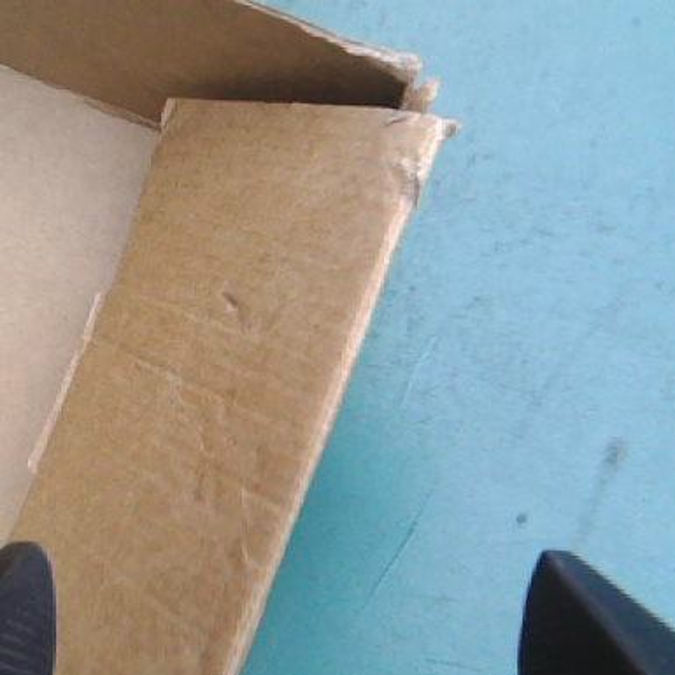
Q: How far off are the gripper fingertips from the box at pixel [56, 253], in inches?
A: 7.9
